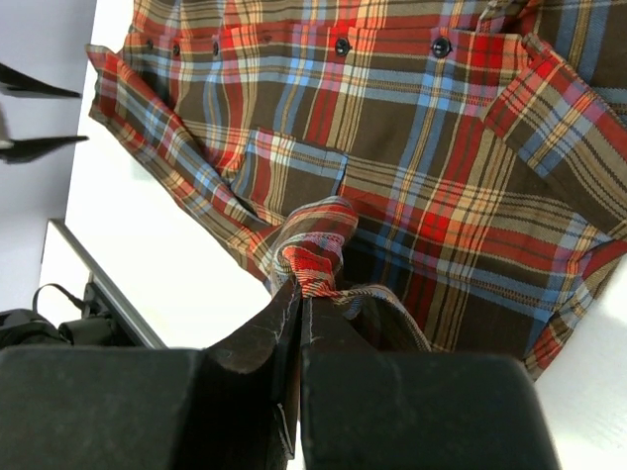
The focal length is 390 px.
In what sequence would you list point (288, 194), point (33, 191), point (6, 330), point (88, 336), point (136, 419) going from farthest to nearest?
point (33, 191)
point (88, 336)
point (6, 330)
point (288, 194)
point (136, 419)

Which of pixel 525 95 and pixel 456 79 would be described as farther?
pixel 456 79

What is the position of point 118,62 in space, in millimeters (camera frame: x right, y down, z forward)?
(-237, -210, 471)

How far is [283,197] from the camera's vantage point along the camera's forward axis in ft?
1.10

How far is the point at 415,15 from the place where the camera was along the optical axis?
25.8 centimetres

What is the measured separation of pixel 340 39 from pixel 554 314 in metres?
0.24

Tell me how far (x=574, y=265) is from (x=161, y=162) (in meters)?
0.40

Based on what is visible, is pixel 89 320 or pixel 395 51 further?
pixel 89 320

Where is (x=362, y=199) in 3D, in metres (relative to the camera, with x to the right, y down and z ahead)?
(0.037, -0.027, 0.294)

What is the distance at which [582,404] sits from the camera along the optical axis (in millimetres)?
216

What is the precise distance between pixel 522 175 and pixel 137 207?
470 millimetres

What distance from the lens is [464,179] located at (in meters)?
0.25

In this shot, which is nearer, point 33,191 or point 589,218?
point 589,218

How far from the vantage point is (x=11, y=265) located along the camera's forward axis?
717mm

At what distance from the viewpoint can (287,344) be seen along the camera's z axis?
0.271 ft

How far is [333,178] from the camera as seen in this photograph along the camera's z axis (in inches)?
12.04

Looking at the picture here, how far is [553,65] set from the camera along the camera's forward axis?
0.20 metres

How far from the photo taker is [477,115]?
0.791 ft

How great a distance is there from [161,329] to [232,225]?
215mm

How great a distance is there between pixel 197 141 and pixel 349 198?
20.4 centimetres

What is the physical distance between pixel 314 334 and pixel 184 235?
401 millimetres

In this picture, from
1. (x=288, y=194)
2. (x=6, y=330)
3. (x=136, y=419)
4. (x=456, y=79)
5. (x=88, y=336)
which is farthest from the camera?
(x=88, y=336)

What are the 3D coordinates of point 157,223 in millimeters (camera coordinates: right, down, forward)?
(-197, -15, 494)
